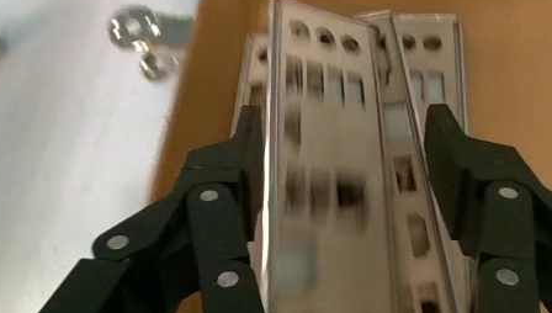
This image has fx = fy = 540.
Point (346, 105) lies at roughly 197 millimeters from the camera.
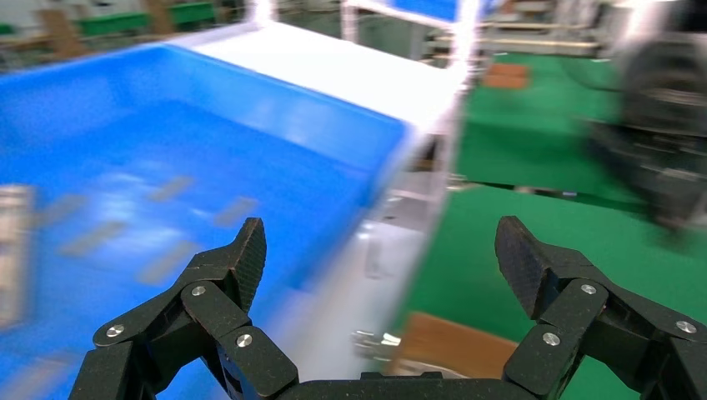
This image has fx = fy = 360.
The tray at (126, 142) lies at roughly 396 millimeters from the camera.
